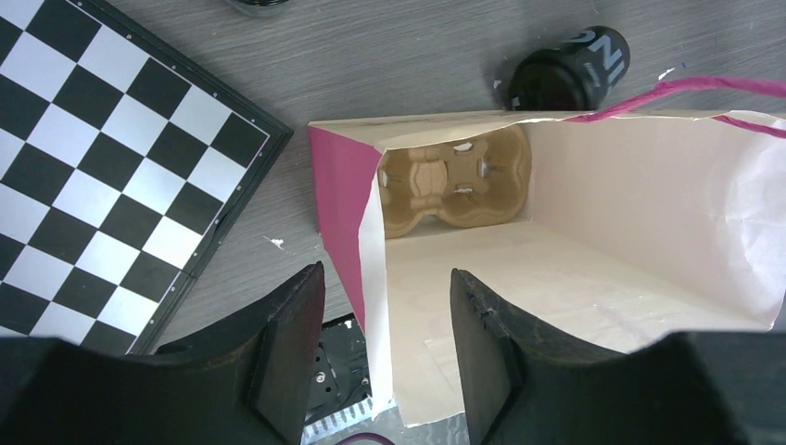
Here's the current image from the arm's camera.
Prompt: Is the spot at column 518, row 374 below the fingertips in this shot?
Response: yes

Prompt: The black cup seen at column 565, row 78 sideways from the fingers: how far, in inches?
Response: 6.4 in to the right

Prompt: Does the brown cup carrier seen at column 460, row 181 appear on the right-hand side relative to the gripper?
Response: yes

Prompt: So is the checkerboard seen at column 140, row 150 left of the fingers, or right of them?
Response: left

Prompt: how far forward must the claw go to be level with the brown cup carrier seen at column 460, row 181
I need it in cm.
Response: around 21.0 cm

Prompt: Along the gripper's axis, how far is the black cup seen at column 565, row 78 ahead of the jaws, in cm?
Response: around 25.6 cm

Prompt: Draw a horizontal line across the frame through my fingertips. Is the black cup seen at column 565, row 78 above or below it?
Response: above

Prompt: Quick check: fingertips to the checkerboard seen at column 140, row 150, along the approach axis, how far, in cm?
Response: around 17.3 cm

